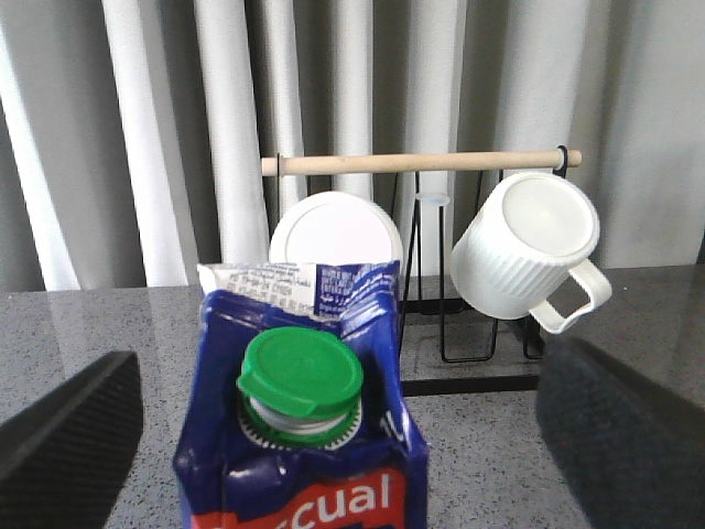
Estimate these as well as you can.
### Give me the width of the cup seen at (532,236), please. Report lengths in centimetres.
10.0 cm

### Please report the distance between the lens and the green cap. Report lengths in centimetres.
13.2 cm

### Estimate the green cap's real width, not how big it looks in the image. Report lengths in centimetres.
2.9 cm

